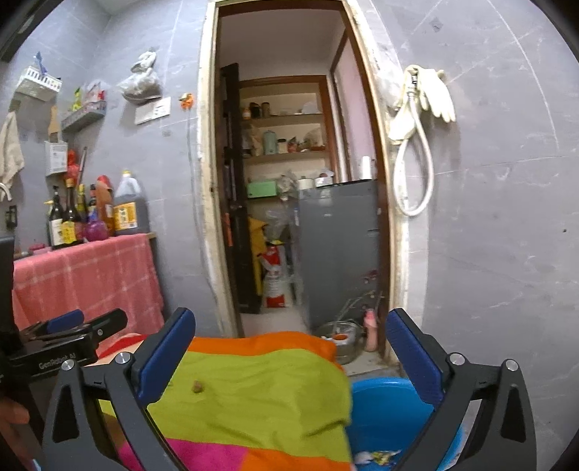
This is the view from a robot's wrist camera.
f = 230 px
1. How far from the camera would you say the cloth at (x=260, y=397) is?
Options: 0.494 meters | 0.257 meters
0.257 meters
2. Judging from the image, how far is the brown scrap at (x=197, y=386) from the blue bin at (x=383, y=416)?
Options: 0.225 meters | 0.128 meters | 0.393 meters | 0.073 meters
0.393 meters
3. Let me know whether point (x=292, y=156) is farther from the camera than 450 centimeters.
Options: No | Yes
No
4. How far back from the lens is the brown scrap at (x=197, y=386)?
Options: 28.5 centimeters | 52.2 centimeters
28.5 centimeters
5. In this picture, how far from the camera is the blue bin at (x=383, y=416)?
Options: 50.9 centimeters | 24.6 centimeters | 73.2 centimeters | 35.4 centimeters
35.4 centimeters
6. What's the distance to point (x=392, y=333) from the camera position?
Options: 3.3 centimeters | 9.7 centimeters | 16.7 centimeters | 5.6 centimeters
9.7 centimeters
